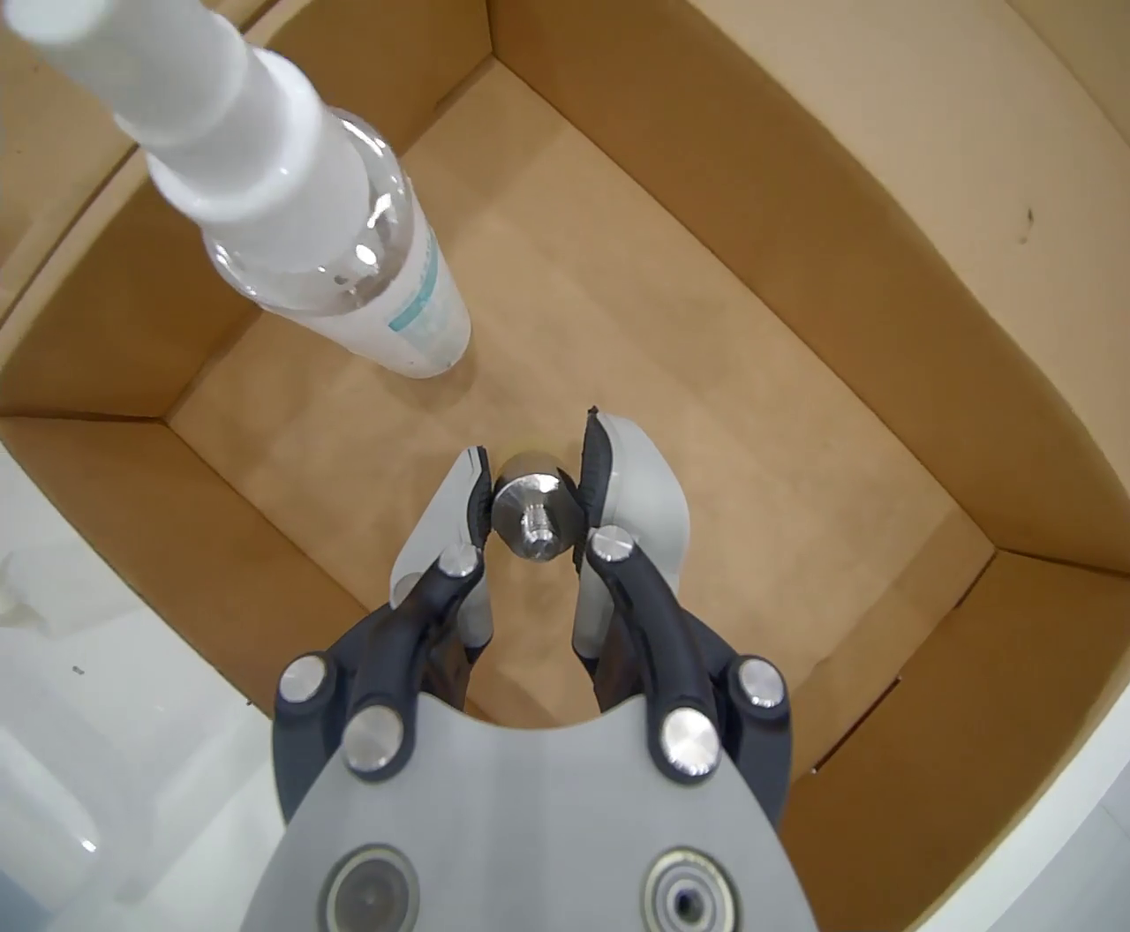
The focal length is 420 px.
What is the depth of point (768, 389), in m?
0.17
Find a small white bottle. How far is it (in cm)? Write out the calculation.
Position in the image: (304, 205)
Opposite edges: (188, 217), (323, 103)
Span in the image = sqrt((323 - 188)^2 + (217 - 103)^2) = 177 px
Actual span: about 2.5 cm
Distance from the camera = focal length * actual span / span in the image = 420 * 2.5 / 177 = 5.9 cm
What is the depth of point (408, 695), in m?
0.06
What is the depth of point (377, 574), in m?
0.17
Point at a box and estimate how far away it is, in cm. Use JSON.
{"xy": [692, 218], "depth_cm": 16.1}
